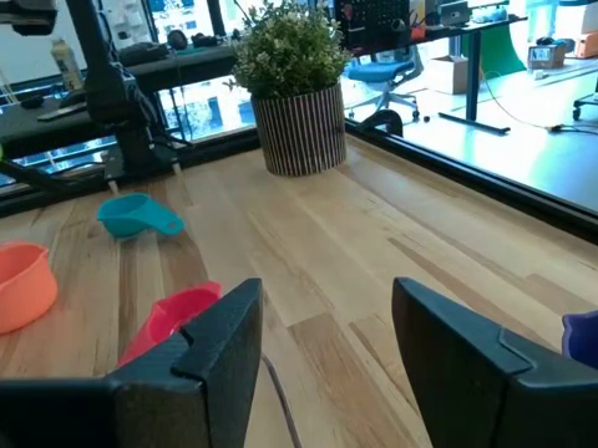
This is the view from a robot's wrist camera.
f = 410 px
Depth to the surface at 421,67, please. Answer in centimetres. ~357.8 cm
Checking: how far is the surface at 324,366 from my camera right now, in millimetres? ~283 mm
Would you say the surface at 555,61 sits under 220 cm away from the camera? Nope
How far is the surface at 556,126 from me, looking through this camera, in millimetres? ~3087 mm
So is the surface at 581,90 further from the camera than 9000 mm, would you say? Nope
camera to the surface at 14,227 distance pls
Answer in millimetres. ~596 mm
